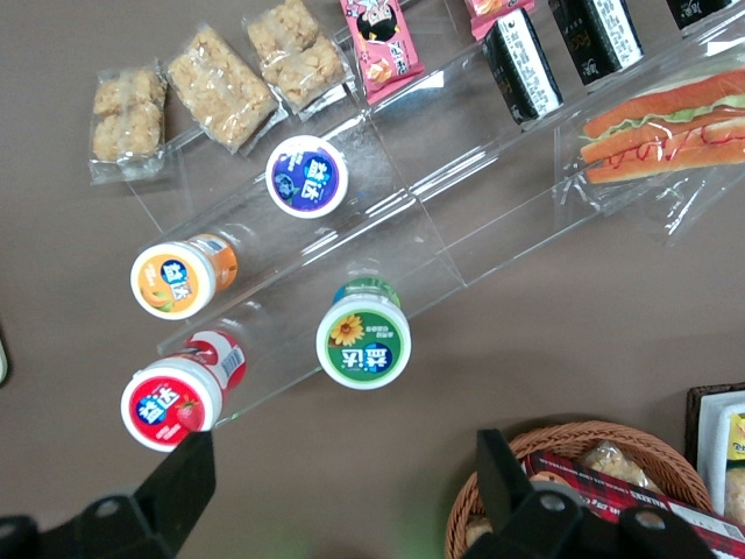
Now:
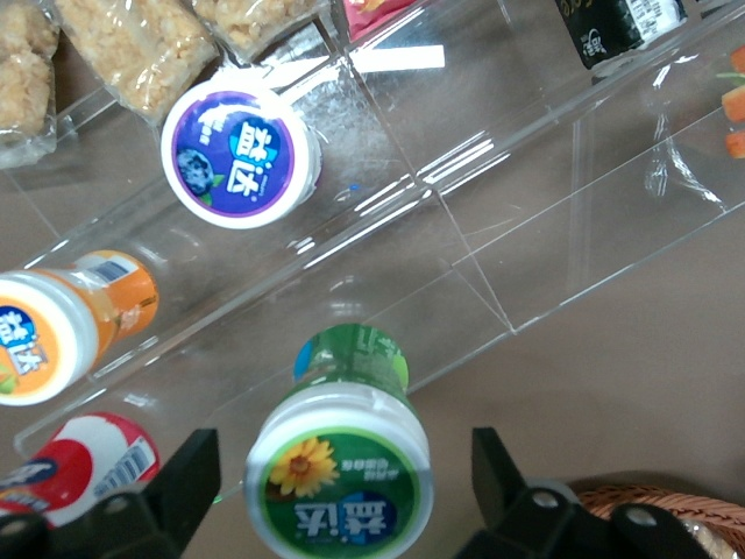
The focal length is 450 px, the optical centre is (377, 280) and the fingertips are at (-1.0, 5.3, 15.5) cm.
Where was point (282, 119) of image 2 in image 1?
[331, 156]
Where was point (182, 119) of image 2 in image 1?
[279, 157]
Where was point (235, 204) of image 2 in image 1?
[305, 204]
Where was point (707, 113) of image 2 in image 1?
[577, 157]
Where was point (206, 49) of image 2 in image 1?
[272, 104]
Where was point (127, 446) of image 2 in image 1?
[231, 348]
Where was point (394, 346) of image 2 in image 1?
[392, 290]
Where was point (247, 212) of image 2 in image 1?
[311, 209]
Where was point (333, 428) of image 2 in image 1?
[362, 309]
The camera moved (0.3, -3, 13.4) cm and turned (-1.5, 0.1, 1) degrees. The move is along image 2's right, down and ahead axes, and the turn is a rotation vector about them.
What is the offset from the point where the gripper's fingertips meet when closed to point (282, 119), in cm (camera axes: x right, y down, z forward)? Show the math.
Match in image 1: (331, 156)
Lens distortion: small
Without the rotation = (331, 156) rotated by (1.5, -0.1, -1) degrees = (328, 144)
Parallax in x = 328 - 282 = 46 px
Pixels from centre = 328 - 377 = -49 px
Depth = (focal length × move right - pixels from centre × move ahead) / parallax = (450 × 0.3 - (-49) × 13.4) / 46 = (135 - (-656.6)) / 46 = 791.6 / 46 = 17.2 cm
Right of the camera = (x - centre x) × depth / focal length = (282 - 377) × 17.2 / 450 = -3.6 cm
Down from the camera = (y - centre y) × depth / focal length = (119 - 280) × 17.2 / 450 = -6.2 cm
From the fingertips = (right, down, depth) - fingertips = (-3.6, -6.2, 17.2) - (-1.0, 5.3, 15.5) = (-2.6, -11.5, 1.7) cm
If I closed now, would that point be between the fingertips? no
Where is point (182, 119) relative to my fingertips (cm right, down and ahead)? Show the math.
Match in image 1: (279, 157)
Lens distortion: small
Without the rotation = (279, 157) rotated by (1.5, -0.1, -1) degrees = (275, 146)
Parallax in x = 275 - 182 = 93 px
Pixels from centre = 275 - 377 = -102 px
Depth = (focal length × move right - pixels from centre × move ahead) / parallax = (450 × 0.3 - (-102) × 13.4) / 93 = (135 - (-1366.8)) / 93 = 1501.8 / 93 = 16.1 cm
Right of the camera = (x - centre x) × depth / focal length = (182 - 377) × 16.1 / 450 = -7.0 cm
Down from the camera = (y - centre y) × depth / focal length = (119 - 280) × 16.1 / 450 = -5.8 cm
From the fingertips = (right, down, depth) - fingertips = (-7.0, -5.8, 16.1) - (-1.0, 5.3, 15.5) = (-6.0, -11.1, 0.6) cm
If I closed now, would that point be between the fingertips? no
